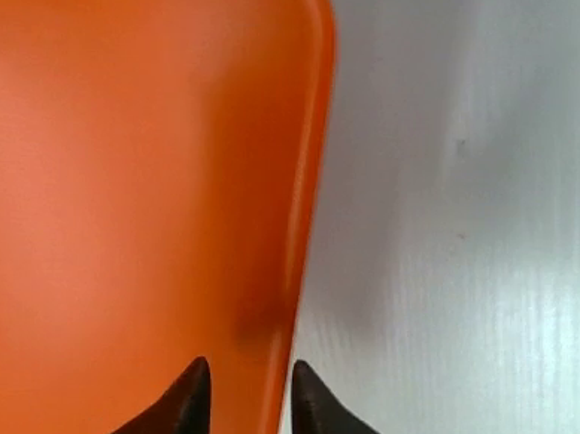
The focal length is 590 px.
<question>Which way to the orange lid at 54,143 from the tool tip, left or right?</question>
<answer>left</answer>
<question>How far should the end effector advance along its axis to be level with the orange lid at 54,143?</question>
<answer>approx. 6.2 cm</answer>
